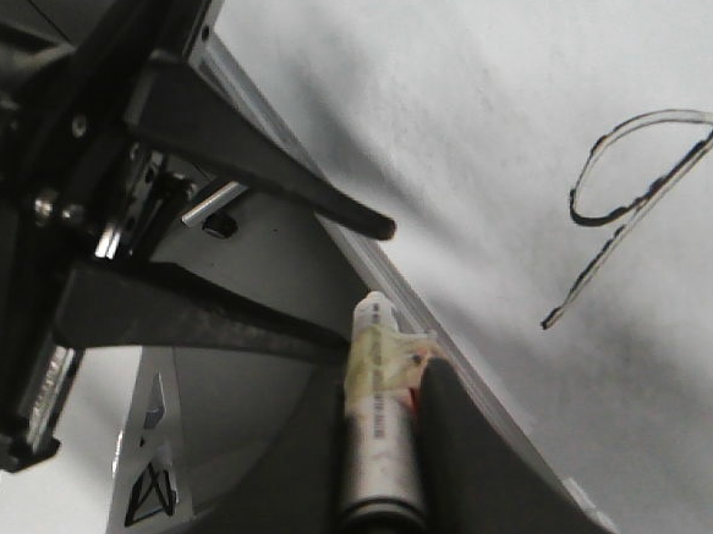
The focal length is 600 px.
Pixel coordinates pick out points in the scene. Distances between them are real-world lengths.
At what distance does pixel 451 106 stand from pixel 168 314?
0.135 m

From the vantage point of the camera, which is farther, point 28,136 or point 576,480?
point 576,480

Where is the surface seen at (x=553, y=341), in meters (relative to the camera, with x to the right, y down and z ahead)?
(0.072, 0.027, 0.219)

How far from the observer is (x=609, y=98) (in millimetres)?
181

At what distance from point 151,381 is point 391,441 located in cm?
40.5

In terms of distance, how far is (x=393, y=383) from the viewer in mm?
119

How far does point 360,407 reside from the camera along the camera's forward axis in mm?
110

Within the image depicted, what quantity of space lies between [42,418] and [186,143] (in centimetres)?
9.4

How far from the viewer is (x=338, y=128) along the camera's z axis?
0.949 ft

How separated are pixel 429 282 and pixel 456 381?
163 mm

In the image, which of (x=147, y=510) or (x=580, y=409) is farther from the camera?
(x=147, y=510)

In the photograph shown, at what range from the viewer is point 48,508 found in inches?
18.70

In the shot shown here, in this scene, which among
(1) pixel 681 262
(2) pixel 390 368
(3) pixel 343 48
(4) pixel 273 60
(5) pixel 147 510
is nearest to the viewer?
(2) pixel 390 368

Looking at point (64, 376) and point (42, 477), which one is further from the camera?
point (42, 477)

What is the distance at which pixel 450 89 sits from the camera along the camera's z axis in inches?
8.95

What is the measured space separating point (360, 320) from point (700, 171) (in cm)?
10.4

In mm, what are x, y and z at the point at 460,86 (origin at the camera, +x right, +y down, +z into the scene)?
(39, -68, 223)

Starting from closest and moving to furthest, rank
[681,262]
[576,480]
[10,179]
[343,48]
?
[10,179] → [681,262] → [576,480] → [343,48]

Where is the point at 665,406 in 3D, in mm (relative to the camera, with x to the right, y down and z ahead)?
(98, 44, 191)

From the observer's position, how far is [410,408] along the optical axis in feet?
0.346

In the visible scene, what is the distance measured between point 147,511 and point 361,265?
1.146 feet

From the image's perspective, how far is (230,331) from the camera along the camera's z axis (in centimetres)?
15.4

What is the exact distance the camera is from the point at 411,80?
0.795ft
